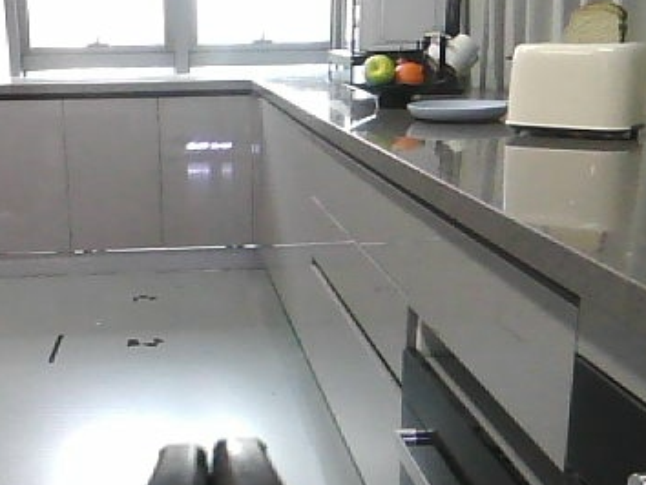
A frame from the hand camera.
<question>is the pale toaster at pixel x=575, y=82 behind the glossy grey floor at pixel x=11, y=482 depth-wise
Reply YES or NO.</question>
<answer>NO</answer>
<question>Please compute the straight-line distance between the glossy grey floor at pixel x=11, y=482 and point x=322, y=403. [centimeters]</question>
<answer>87.2</answer>
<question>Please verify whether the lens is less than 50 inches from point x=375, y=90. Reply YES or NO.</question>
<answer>NO</answer>
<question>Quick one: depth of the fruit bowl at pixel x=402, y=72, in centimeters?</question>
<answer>230.3</answer>
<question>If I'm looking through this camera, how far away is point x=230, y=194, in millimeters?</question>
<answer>3890</answer>
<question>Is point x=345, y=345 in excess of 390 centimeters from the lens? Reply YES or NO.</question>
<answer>NO</answer>
